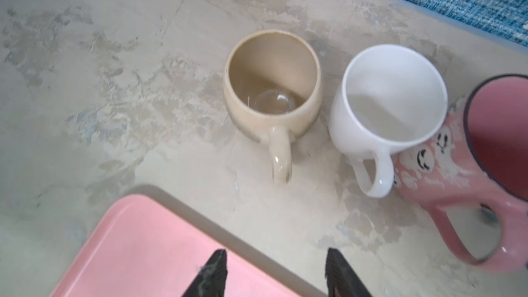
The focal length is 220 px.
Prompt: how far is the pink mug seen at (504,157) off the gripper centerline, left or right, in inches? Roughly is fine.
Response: Around 8 inches right.

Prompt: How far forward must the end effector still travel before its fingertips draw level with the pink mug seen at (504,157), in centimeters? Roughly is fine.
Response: It's 10 centimeters.

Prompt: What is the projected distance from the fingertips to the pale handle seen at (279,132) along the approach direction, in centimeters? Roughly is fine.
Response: That'd be 11 centimeters.

